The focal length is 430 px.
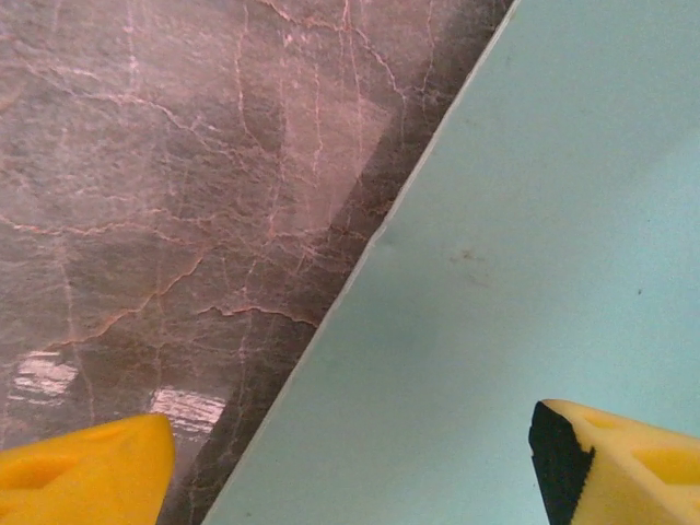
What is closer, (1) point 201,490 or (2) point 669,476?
(2) point 669,476

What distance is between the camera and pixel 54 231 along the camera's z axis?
0.094 meters

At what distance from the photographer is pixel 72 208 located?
0.094 metres

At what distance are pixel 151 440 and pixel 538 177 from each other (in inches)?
4.48

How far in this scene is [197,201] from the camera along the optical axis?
0.329 feet

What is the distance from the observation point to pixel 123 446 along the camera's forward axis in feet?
0.249

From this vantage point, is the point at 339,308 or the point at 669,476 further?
the point at 339,308

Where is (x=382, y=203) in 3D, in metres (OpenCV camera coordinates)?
(0.010, -0.016, 0.113)

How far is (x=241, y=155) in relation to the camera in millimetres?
101

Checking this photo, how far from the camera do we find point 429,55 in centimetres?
10.7

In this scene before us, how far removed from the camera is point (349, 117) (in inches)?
4.13

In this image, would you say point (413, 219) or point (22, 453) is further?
point (413, 219)

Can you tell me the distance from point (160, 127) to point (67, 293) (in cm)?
4.3

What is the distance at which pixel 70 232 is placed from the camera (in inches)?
3.73

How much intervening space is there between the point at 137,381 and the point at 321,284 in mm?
52

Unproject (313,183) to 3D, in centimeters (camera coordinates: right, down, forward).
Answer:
(-0.8, -2.0, 10.7)

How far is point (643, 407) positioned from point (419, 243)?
0.358 feet

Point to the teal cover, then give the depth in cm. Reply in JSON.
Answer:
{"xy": [547, 219], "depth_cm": 12.1}
